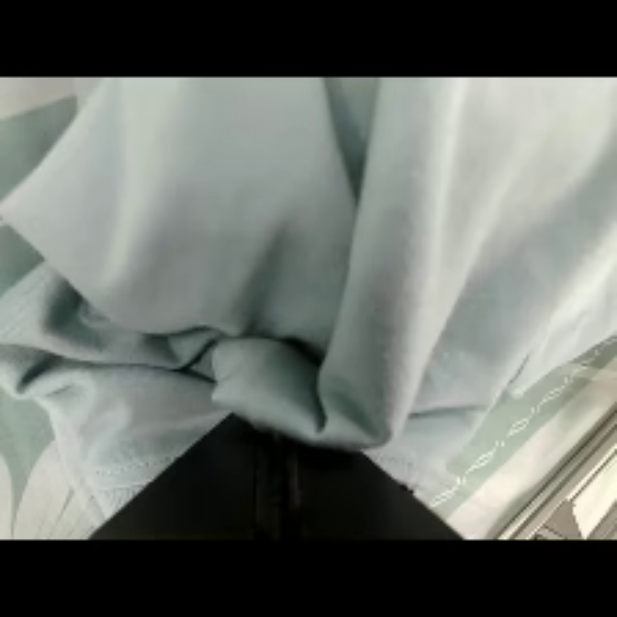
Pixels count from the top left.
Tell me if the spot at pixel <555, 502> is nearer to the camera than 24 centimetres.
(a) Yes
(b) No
b
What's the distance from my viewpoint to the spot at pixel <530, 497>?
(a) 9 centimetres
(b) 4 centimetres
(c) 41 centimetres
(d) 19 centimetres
c
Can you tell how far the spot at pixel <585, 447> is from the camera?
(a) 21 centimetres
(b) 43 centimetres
b
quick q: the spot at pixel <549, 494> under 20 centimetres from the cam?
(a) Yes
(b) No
b
